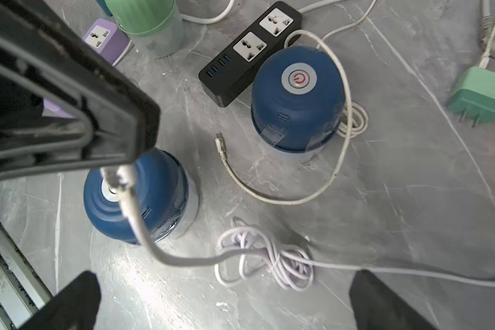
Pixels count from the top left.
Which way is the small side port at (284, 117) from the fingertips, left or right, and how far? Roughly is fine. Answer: right by 2 inches
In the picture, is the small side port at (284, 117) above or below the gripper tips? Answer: above
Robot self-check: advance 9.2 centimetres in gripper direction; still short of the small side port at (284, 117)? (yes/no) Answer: yes
